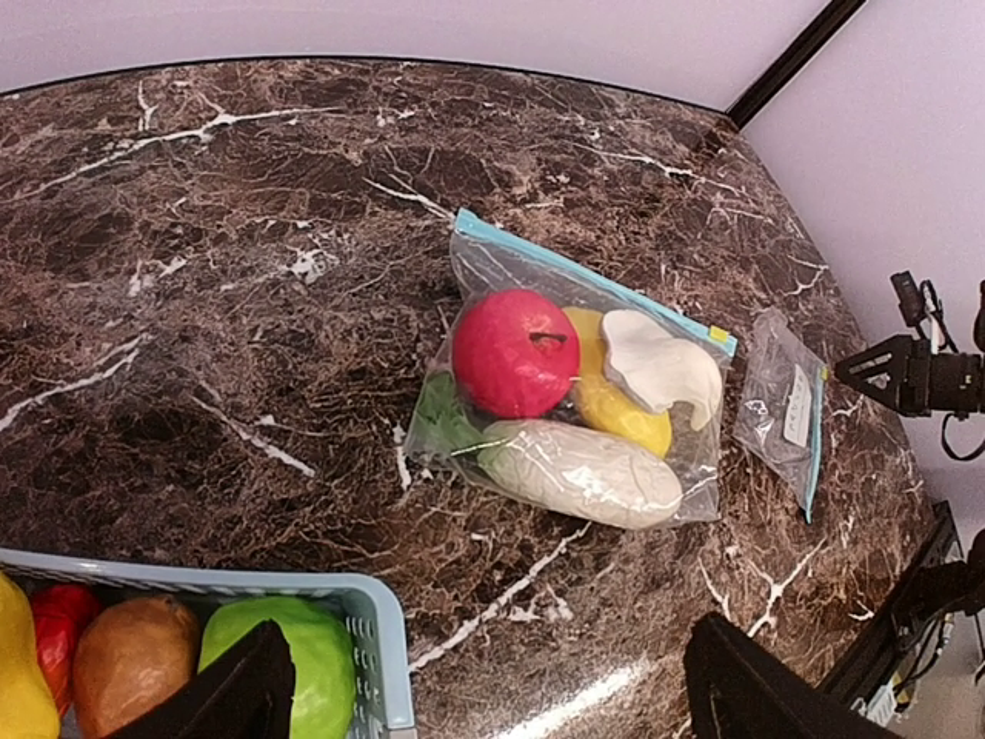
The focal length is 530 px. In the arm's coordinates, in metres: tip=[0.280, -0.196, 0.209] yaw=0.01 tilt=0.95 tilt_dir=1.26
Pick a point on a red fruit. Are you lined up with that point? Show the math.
Red fruit: pixel (514, 345)
Where the gripper would land, going straight down: (371, 632)
Error right in the image ~ 0.074 m
Error up in the image ~ 0.150 m
Image right, in the arm's axes = (cos(yaw), sin(yaw)) = (cos(0.01), sin(0.01)) = (1.000, 0.010)
Image up, in the arm's axes = (-sin(yaw), cos(yaw)) = (-0.010, 1.000)
Move = error right * image right + error up * image up = 0.074 * (1.000, 0.010) + 0.150 * (-0.010, 1.000) = (0.072, 0.151) m
New position = tip + move = (0.280, -0.196) + (0.072, 0.151) = (0.352, -0.045) m
Distance to move = sqrt(0.072**2 + 0.151**2) = 0.167 m
Lined up (within 0.02 m)? 0.167 >= 0.02, so no
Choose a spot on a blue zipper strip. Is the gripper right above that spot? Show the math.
Blue zipper strip: pixel (470, 224)
Where the gripper would land, going straight down: (371, 632)
Error right in the image ~ 0.057 m
Error up in the image ~ 0.253 m
Image right, in the arm's axes = (cos(yaw), sin(yaw)) = (cos(0.01), sin(0.01)) = (1.000, 0.010)
Image up, in the arm's axes = (-sin(yaw), cos(yaw)) = (-0.010, 1.000)
Move = error right * image right + error up * image up = 0.057 * (1.000, 0.010) + 0.253 * (-0.010, 1.000) = (0.054, 0.254) m
New position = tip + move = (0.280, -0.196) + (0.054, 0.254) = (0.334, 0.058) m
Distance to move = sqrt(0.054**2 + 0.254**2) = 0.260 m
Lined up (within 0.02 m)? 0.260 >= 0.02, so no
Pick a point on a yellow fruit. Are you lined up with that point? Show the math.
Yellow fruit: pixel (604, 404)
Where the gripper would land, going straight down: (371, 632)
Error right in the image ~ 0.143 m
Error up in the image ~ 0.133 m
Image right, in the arm's axes = (cos(yaw), sin(yaw)) = (cos(0.01), sin(0.01)) = (1.000, 0.010)
Image up, in the arm's axes = (-sin(yaw), cos(yaw)) = (-0.010, 1.000)
Move = error right * image right + error up * image up = 0.143 * (1.000, 0.010) + 0.133 * (-0.010, 1.000) = (0.142, 0.134) m
New position = tip + move = (0.280, -0.196) + (0.142, 0.134) = (0.422, -0.062) m
Distance to move = sqrt(0.142**2 + 0.134**2) = 0.195 m
Lined up (within 0.02 m)? 0.195 >= 0.02, so no
